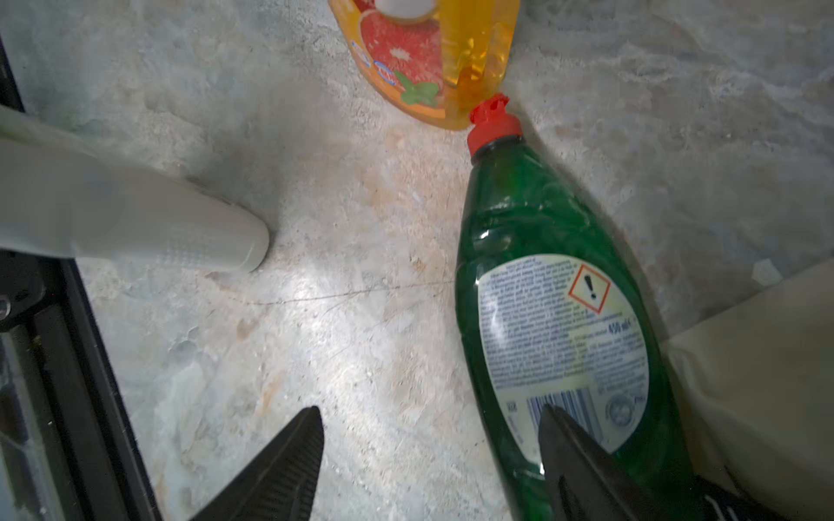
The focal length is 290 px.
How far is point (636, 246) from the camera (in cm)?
17.8
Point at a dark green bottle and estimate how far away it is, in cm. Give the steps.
Pixel: (541, 235)
Edges: (462, 344), (641, 297)
Apparent size = sqrt((641 - 462)**2 + (344 - 297)**2) = 185 px
Real size ~ 8.9 cm
Distance from the camera = focal length * real size / apparent size = 290 * 8.9 / 185 = 14.0 cm
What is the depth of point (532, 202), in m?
0.14
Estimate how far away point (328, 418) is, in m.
0.18
